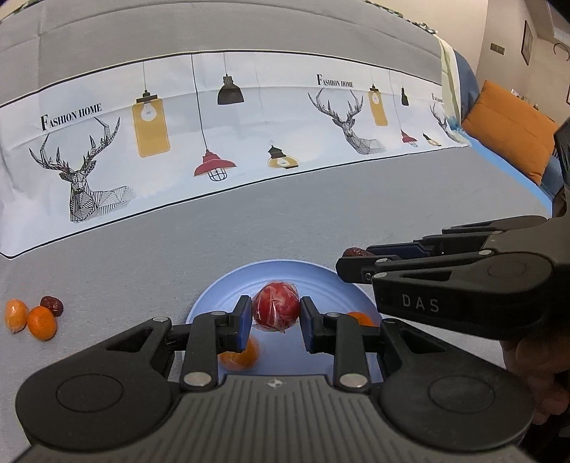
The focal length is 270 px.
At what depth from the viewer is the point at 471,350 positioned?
0.248 metres

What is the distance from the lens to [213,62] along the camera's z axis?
1.460 feet

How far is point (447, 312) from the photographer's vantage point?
0.087m

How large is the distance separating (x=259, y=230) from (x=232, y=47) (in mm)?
406

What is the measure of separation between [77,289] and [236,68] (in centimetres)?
49.9

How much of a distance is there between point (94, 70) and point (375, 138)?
2.336ft

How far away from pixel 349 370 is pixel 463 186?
28.85 inches

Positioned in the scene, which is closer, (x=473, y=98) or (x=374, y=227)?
(x=374, y=227)

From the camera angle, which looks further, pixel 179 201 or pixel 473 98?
pixel 473 98

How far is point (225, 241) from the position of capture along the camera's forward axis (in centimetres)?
35.4

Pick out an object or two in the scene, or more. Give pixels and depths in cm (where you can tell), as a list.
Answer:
- wrapped red fruit [275, 305]: 14.7 cm
- date [356, 253]
- blue plate [228, 285]: 27.8 cm

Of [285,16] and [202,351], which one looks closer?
[202,351]

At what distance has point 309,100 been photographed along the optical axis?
0.576 m

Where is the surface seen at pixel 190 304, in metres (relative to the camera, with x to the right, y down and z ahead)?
(-0.095, 0.073, 0.275)

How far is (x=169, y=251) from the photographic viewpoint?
1.080 feet

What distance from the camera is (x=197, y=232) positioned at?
1.185 ft

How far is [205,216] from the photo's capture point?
0.387 m

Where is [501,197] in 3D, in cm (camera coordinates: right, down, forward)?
(69.0, -12.4, 58.9)
